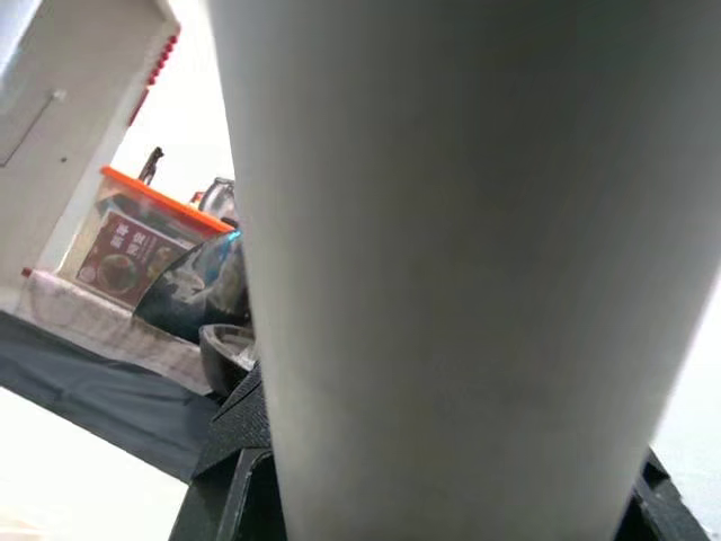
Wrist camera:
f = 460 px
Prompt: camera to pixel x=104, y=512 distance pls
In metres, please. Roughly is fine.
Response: 0.33 m

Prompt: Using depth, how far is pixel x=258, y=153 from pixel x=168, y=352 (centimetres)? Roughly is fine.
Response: 99 cm

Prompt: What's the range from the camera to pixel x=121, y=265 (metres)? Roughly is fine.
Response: 0.96 m

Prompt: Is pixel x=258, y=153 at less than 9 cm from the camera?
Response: Yep

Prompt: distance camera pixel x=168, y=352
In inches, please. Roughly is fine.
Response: 37 in

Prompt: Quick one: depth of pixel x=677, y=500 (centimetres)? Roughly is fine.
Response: 6 cm

